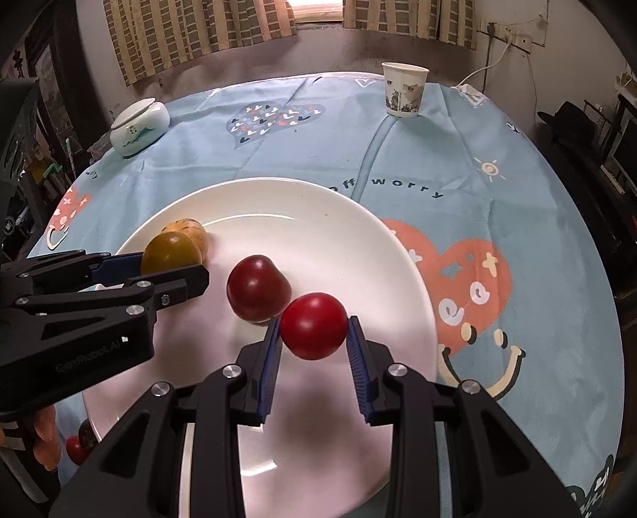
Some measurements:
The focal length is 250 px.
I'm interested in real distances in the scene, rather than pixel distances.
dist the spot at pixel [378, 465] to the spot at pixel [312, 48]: 1114 mm.
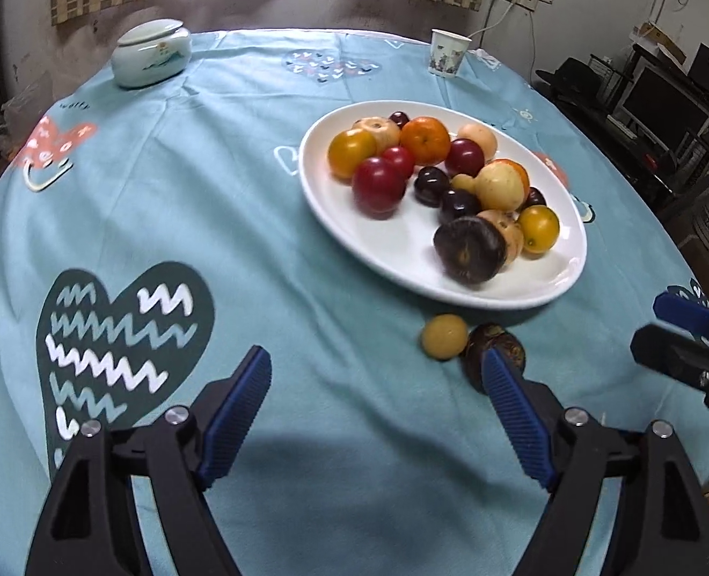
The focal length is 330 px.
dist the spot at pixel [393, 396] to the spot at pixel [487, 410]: 58 mm.
